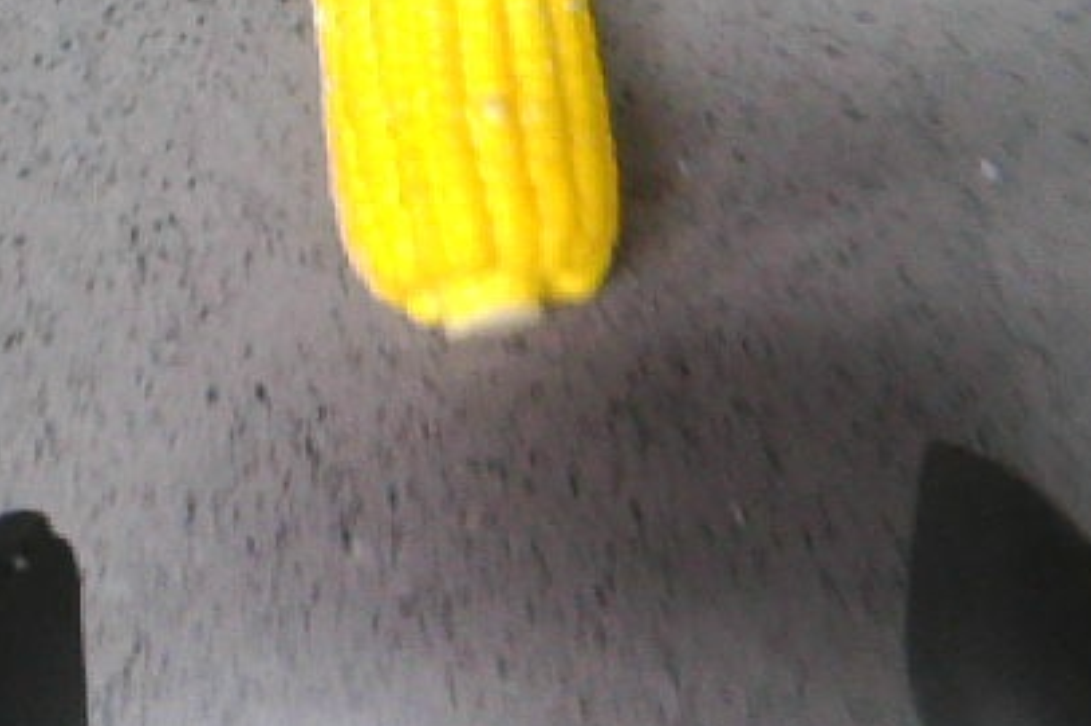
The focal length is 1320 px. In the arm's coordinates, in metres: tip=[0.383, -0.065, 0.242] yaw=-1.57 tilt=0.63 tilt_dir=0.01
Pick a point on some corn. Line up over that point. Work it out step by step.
Corn: pixel (454, 28)
Spot straight below the gripper: (519, 599)
Offset right in the image ≈ -0.008 m
Offset up in the image ≈ 0.091 m
Image right, in the arm's axes = (cos(yaw), sin(yaw)) = (cos(-1.57), sin(-1.57)) = (0.001, -1.000)
Image up, in the arm's axes = (-sin(yaw), cos(yaw)) = (1.000, 0.001)
Move = offset right × image right + offset up × image up = -0.008 × (0.001, -1.000) + 0.091 × (1.000, 0.001) = (0.091, 0.008) m
Target = tip + move = (0.383, -0.065) + (0.091, 0.008) = (0.474, -0.057) m
Distance to move = √(0.091² + 0.008²) = 0.091 m
Lined up already (within 0.02 m)? 0.091 ≥ 0.02, so no
